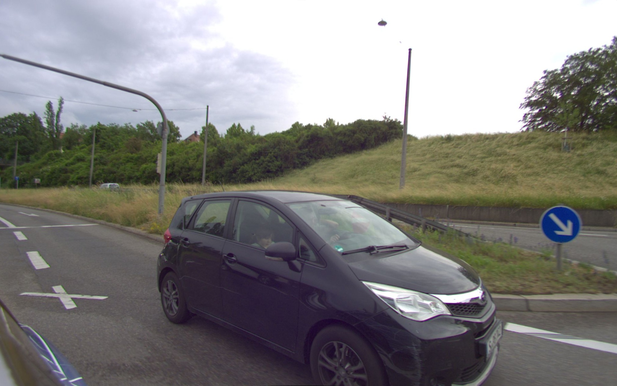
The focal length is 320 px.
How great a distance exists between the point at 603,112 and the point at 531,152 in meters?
9.92

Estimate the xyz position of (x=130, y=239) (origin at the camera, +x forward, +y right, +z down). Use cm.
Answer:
(1155, -622, 167)

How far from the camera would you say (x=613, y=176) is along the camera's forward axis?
20.5 m

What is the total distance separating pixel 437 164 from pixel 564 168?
8740mm

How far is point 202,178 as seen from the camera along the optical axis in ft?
147

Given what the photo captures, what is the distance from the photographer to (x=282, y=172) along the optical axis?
38883 mm

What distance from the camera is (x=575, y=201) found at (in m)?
16.7

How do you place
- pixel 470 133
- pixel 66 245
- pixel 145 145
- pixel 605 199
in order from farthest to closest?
pixel 145 145 → pixel 470 133 → pixel 605 199 → pixel 66 245

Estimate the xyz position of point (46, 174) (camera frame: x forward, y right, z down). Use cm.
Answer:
(6938, -5571, -362)

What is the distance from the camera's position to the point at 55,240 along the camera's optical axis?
1154 centimetres

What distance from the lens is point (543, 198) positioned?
17491 millimetres

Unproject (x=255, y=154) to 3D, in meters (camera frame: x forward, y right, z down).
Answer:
(39.50, -5.95, -4.45)

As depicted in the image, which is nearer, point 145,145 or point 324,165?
point 324,165

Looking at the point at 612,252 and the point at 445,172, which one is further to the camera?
the point at 445,172

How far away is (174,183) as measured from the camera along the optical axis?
158ft

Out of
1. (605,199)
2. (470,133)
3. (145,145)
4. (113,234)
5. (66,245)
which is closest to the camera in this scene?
(66,245)

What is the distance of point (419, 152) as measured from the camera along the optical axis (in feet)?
107

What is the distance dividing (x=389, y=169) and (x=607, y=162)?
49.4 ft

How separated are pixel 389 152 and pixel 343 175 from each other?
730 cm

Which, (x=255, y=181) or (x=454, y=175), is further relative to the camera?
(x=255, y=181)

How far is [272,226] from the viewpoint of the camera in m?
4.26

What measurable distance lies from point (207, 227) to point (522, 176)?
80.1ft

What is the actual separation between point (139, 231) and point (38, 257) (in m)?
4.14
